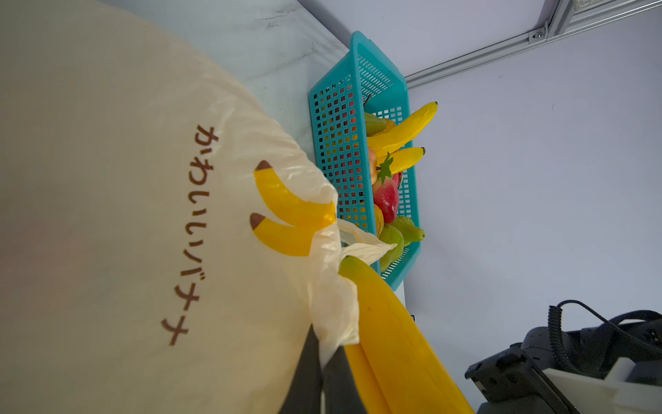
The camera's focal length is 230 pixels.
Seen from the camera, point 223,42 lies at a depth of 25.8 cm.
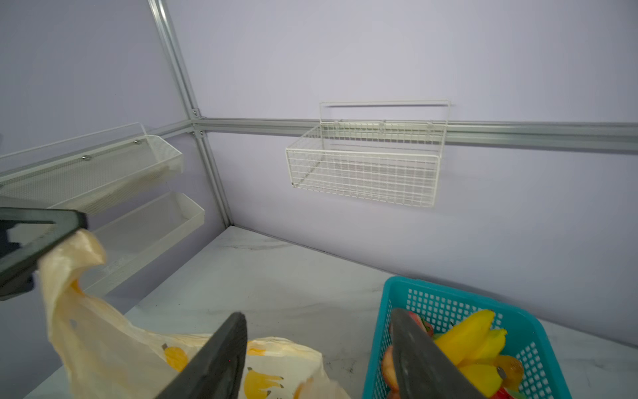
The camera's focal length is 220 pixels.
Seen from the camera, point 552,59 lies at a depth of 32.7 cm.
